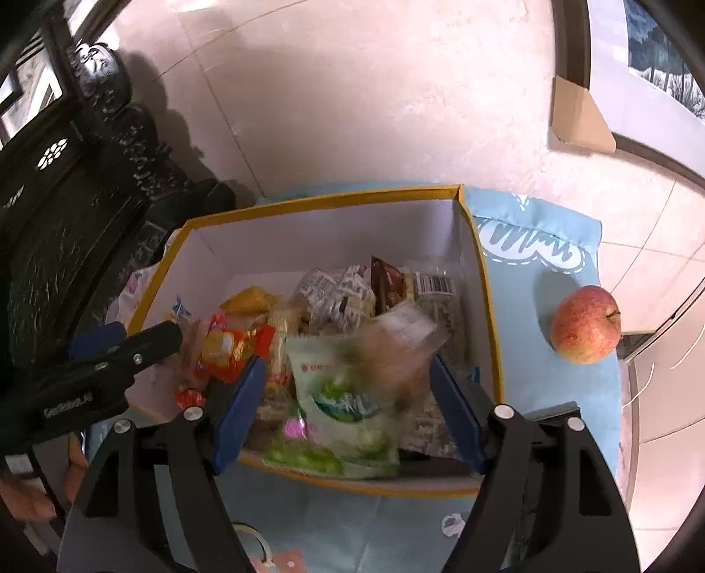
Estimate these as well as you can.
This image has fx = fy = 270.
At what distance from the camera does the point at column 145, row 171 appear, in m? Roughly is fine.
0.34
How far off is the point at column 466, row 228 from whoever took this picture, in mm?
204
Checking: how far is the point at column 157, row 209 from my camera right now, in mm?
412
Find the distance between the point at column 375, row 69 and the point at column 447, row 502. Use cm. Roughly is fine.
47
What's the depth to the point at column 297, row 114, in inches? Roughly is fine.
13
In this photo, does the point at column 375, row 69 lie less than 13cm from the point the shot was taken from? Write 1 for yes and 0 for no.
0
